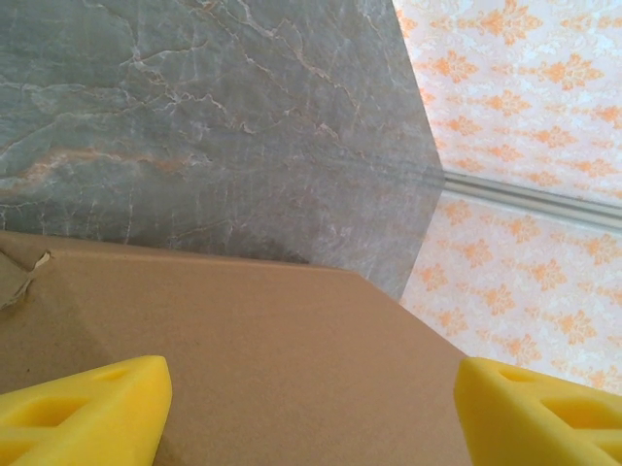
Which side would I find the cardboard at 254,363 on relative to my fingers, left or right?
Left.
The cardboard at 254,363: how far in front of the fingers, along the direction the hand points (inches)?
1.5 inches.
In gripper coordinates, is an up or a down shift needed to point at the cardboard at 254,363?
Down.
